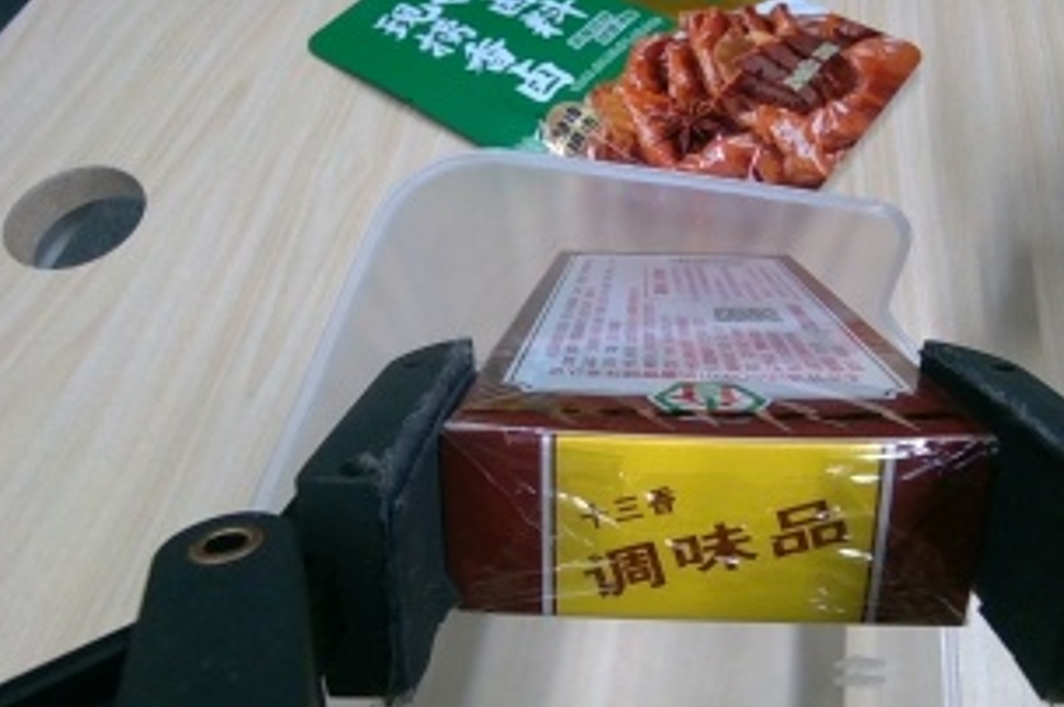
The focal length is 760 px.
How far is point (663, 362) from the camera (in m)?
0.099
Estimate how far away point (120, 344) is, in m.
0.256
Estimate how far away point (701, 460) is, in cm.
7.8
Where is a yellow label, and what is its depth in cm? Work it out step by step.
Position in the image: (708, 530)
Edge pixels: (550, 524), (875, 532)
Size in the image = √((875 − 550)² + (532 − 524)²) = 325 px
Physical size ≈ 3.4 cm
Distance = focal length × physical size / size in the image = 760 × 3.4 / 325 = 8.0 cm
